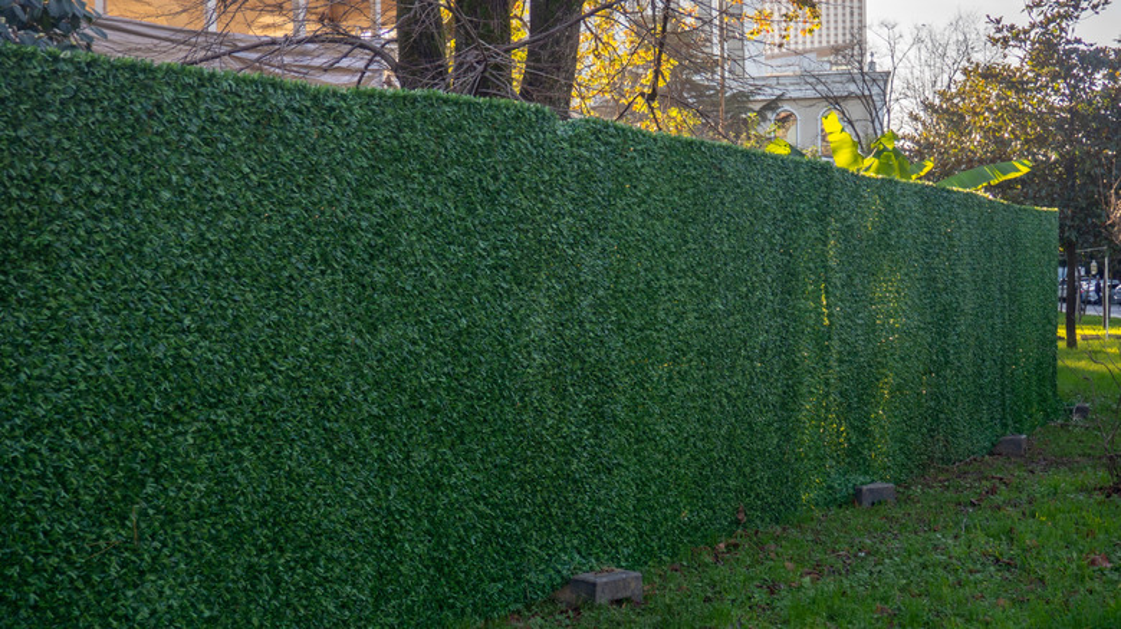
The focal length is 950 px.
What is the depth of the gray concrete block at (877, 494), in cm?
884.4
